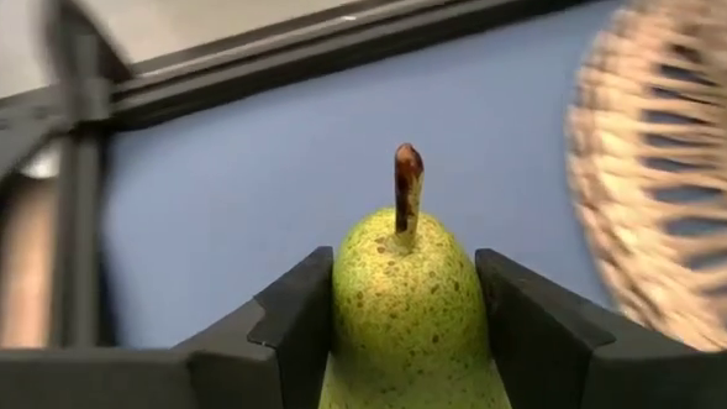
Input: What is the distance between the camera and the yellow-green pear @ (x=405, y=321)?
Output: 8.1 cm
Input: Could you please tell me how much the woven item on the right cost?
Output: I can't tell from the photo.
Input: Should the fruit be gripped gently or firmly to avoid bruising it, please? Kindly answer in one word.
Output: Gently
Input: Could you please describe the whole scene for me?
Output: A speckled yellow-green pear with a brown stem is held between two dark gripper fingers at the bottom of the view. Behind it is a plain blue surface, with a blurry beige woven item on the right. A dark frame-like structure runs along the top and left side.
